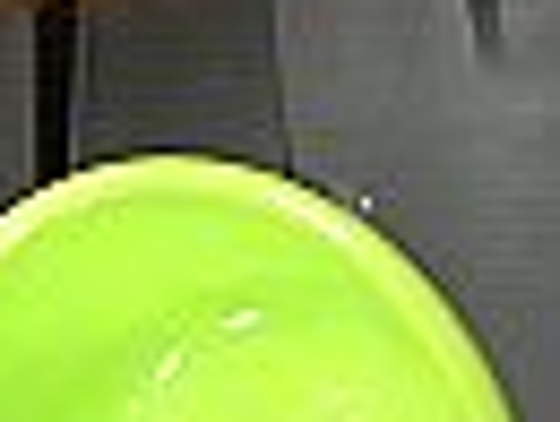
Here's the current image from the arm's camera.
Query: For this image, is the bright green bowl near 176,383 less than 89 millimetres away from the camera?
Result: No.
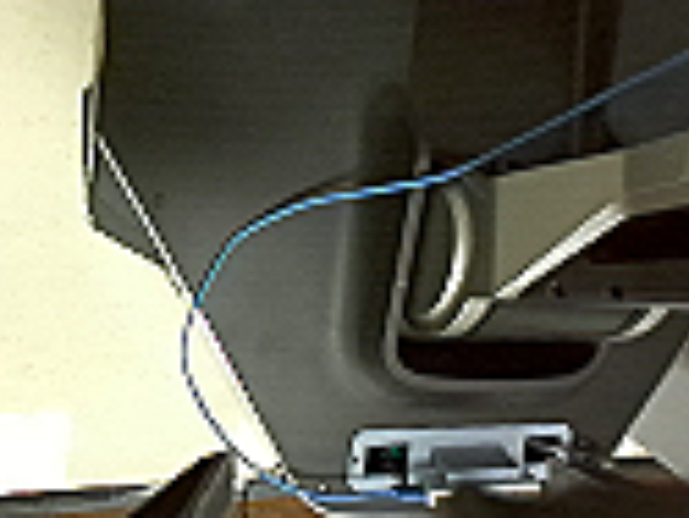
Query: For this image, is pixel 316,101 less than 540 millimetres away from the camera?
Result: Yes.
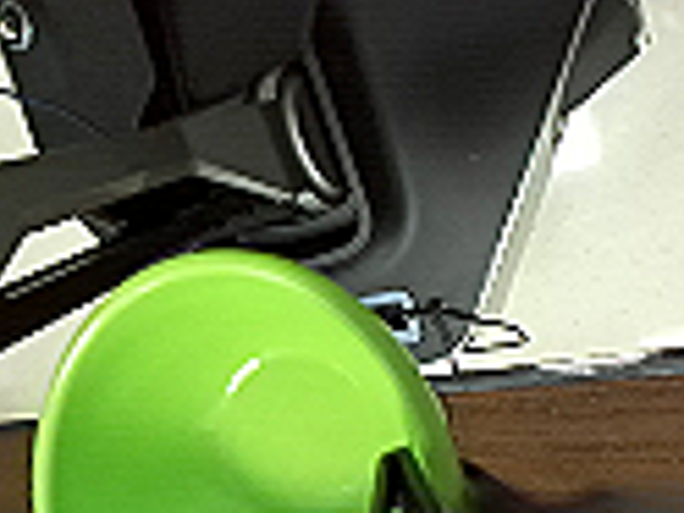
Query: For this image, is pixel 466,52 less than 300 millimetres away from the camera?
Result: No.
